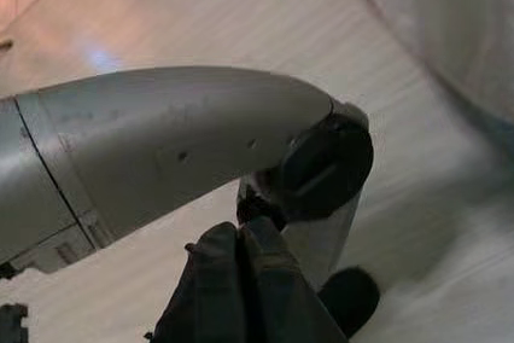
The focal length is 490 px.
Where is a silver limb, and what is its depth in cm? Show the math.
Position in the image: (107, 167)
Edge pixels: (51, 86), (93, 250)
Apparent span = √((93 − 51)² + (250 − 86)²) = 169 px
Real span ≈ 8.0 cm
Depth = focal length × real span ÷ apparent span = 490 × 8.0 ÷ 169 = 23.2 cm
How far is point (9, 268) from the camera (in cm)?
22.3
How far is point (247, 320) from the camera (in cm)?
7.2
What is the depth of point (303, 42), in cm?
83.4
